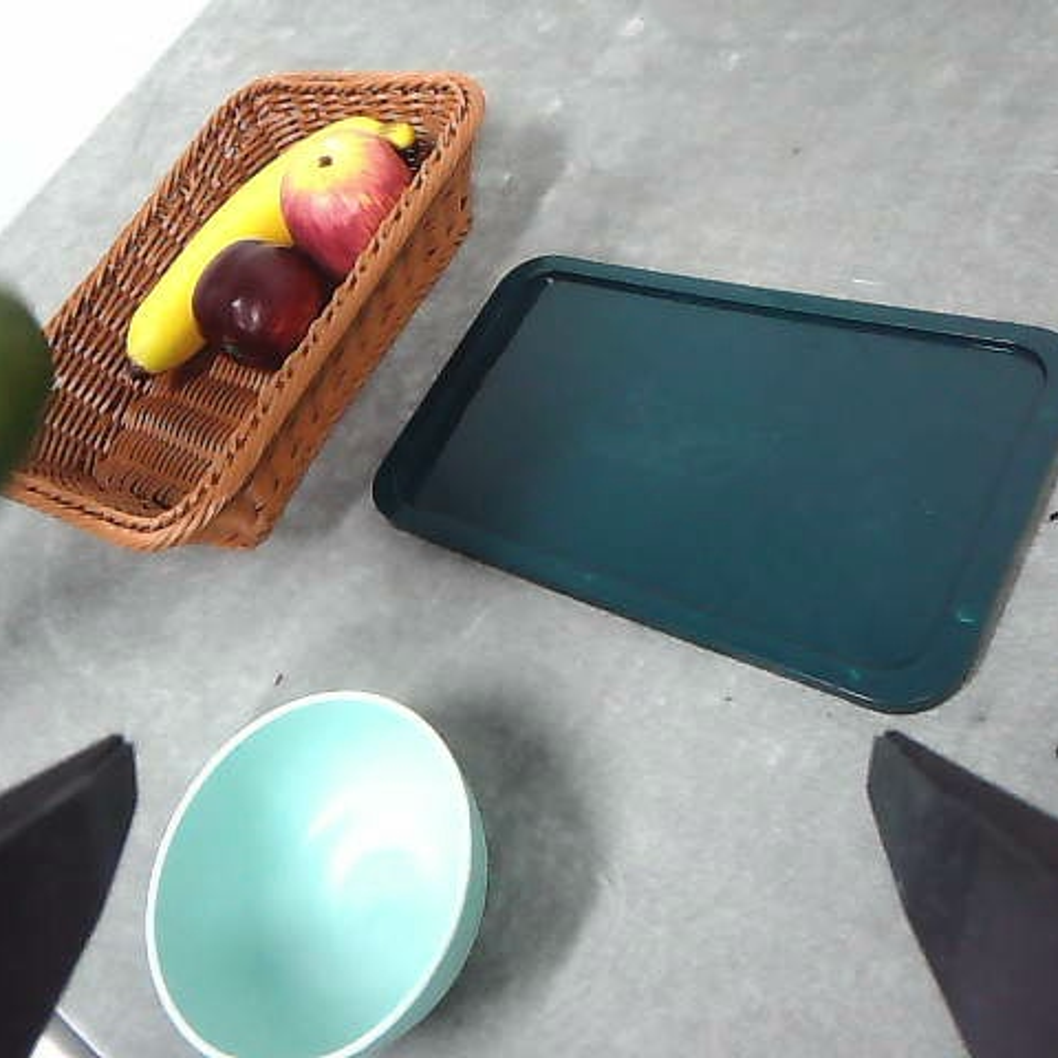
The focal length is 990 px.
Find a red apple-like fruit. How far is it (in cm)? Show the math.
Position in the image: (344, 186)
Opposite edges: (300, 246), (376, 135)
Size in the image = sqrt((376 - 300)**2 + (246 - 135)**2) = 135 px
True size ~ 6.7 cm
Depth = focal length * true size / size in the image = 990 * 6.7 / 135 = 49.1 cm
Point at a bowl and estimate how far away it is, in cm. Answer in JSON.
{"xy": [316, 902], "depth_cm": 37.3}
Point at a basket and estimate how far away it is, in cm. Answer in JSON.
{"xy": [192, 452], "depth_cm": 52.5}
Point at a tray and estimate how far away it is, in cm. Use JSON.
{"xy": [796, 483], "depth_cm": 38.7}
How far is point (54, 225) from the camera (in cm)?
73.4
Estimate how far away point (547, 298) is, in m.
0.495
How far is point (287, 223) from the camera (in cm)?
50.8
